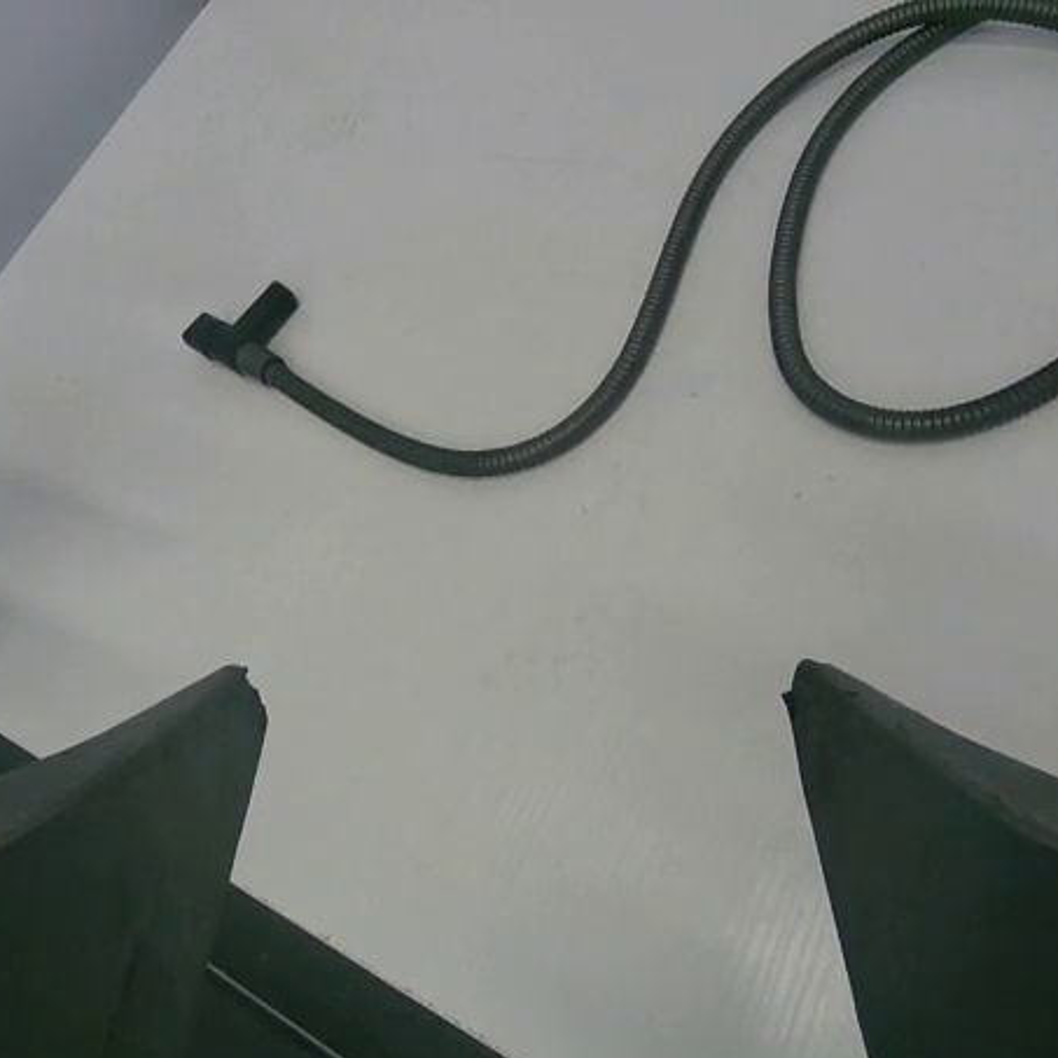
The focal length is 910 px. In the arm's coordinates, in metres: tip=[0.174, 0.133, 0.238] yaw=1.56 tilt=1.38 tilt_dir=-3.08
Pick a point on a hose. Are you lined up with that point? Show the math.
Hose: at (956, 421)
Going straight down, the gripper lands at: (737, 887)
Error right in the picture ≈ 0.110 m
Error up in the picture ≈ 0.178 m
Picture right, in the arm's axes = (cos(yaw), sin(yaw)) = (cos(1.56), sin(1.56)) = (0.011, 1.000)
Picture up, in the arm's axes = (-sin(yaw), cos(yaw)) = (-1.000, 0.011)
Move = error right × picture right + error up × picture up = 0.110 × (0.011, 1.000) + 0.178 × (-1.000, 0.011) = (-0.177, 0.112) m
Goal = tip + move = (0.174, 0.133) + (-0.177, 0.112) = (-0.003, 0.245) m
Distance to move = √((-0.177)² + 0.112²) = 0.209 m
Lined up (within 0.02 m)? 0.209 ≥ 0.02, so no
